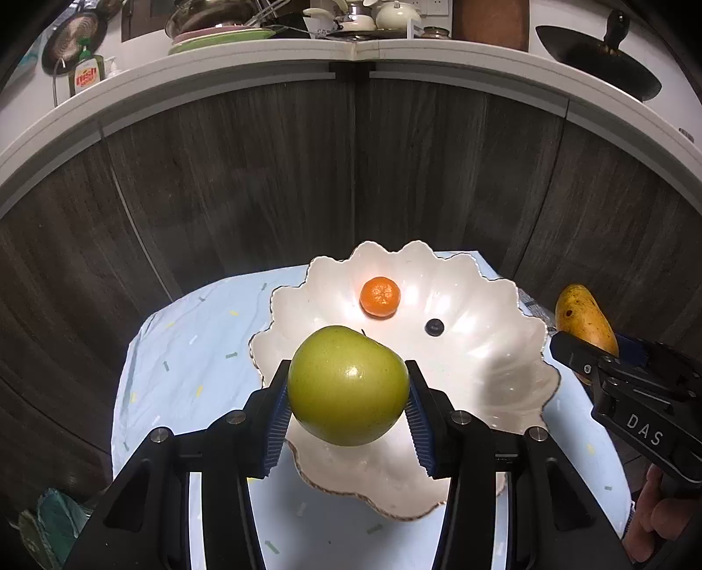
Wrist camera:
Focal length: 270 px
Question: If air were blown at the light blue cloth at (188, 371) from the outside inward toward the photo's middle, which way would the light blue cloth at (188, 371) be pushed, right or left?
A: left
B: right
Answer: B: right

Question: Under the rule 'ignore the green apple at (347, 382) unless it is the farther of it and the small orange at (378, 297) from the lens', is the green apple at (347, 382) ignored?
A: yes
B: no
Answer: A: yes

